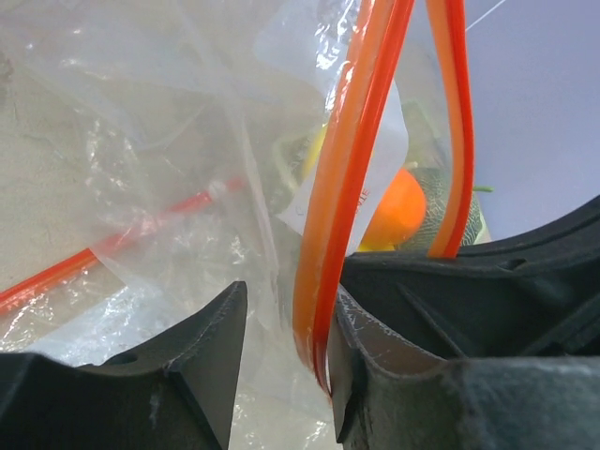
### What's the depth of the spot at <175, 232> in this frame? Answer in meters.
0.325 m

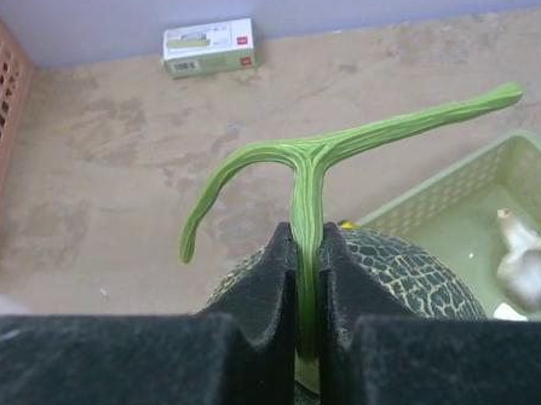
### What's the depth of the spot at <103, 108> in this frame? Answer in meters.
0.605 m

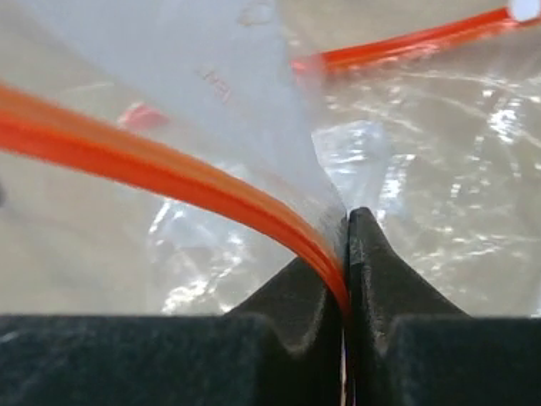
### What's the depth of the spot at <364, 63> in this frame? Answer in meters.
0.300 m

